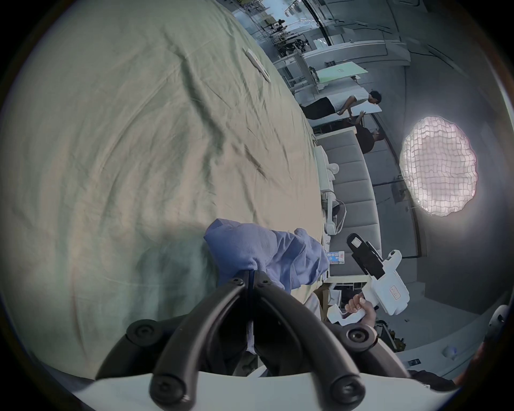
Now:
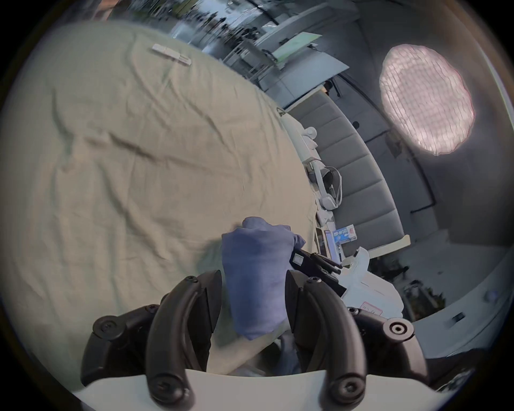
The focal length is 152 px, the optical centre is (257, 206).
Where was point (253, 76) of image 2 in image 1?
[292, 88]
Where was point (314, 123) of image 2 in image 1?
[338, 159]
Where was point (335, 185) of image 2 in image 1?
[339, 216]
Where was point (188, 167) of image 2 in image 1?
[276, 185]
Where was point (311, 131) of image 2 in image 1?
[335, 167]
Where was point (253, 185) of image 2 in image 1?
[297, 205]
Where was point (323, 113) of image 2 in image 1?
[348, 153]
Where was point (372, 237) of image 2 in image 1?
[355, 266]
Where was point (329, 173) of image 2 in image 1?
[337, 206]
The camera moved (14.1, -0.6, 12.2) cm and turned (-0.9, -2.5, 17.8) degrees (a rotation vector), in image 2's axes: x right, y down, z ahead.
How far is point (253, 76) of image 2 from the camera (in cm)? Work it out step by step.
In image 1: (292, 88)
Lens distortion: too large to triangulate
Estimated depth ~ 268.9 cm
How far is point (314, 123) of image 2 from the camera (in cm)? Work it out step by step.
In image 1: (338, 159)
Lens distortion: too large to triangulate
Estimated depth ~ 88.6 cm
